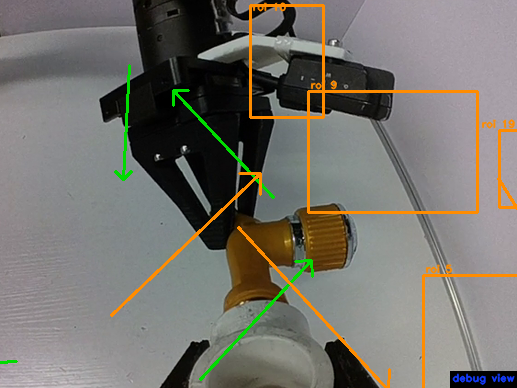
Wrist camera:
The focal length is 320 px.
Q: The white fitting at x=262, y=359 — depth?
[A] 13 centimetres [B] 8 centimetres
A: B
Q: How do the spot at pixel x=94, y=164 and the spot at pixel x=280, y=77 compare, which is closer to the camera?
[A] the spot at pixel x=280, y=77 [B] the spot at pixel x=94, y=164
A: A
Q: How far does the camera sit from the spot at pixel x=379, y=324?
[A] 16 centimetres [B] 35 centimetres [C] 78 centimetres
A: B
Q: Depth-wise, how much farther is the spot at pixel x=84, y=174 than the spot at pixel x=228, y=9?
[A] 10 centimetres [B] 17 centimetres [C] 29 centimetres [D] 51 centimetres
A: B
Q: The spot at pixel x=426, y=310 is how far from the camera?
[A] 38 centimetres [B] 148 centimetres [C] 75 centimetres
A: A
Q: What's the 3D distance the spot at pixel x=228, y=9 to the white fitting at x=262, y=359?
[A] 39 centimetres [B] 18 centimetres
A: B
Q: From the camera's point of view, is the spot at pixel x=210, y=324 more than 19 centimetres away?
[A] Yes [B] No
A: A
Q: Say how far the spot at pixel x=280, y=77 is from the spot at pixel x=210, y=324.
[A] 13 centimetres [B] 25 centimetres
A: B
